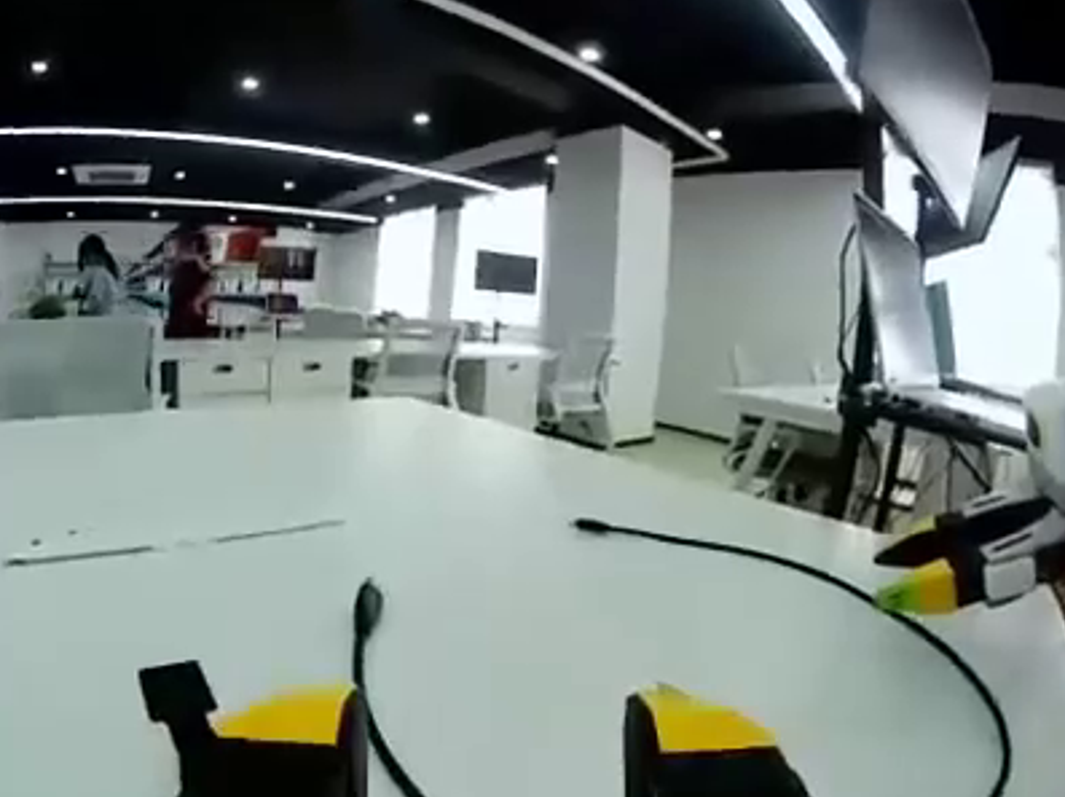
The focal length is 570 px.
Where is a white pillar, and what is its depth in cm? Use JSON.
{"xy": [607, 218], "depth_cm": 414.8}
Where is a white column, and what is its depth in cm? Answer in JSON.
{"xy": [446, 245], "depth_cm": 581.4}
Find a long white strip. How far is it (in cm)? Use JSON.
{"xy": [223, 205], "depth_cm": 587.2}
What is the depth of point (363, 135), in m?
4.911
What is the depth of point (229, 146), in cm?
484.2
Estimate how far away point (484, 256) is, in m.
4.560
